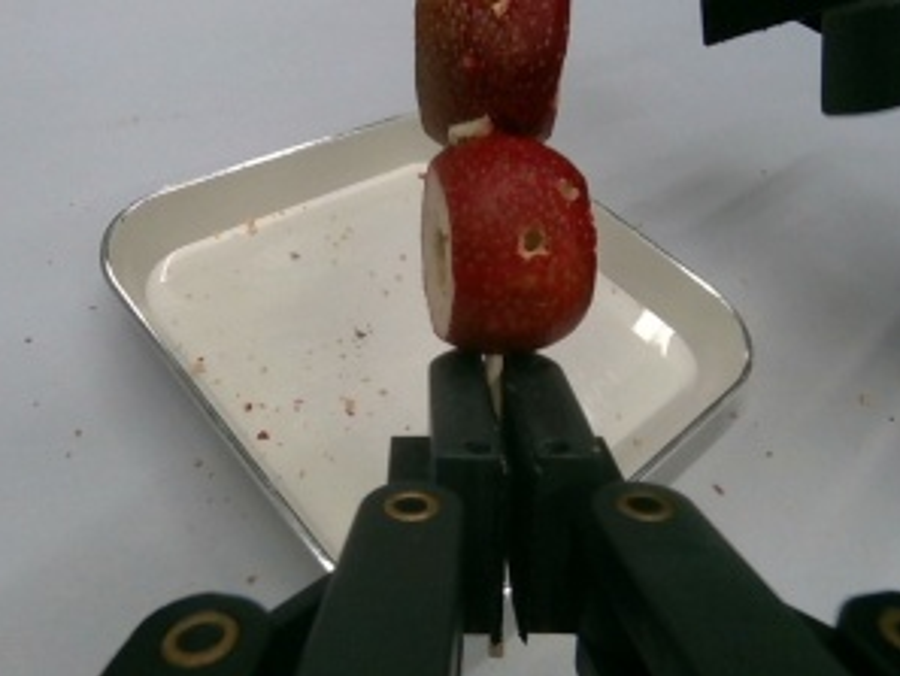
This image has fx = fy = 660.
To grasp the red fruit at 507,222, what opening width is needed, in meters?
approximately 0.025 m
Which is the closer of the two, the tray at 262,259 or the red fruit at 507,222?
the red fruit
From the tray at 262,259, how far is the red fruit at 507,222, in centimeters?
approximately 13.6 cm
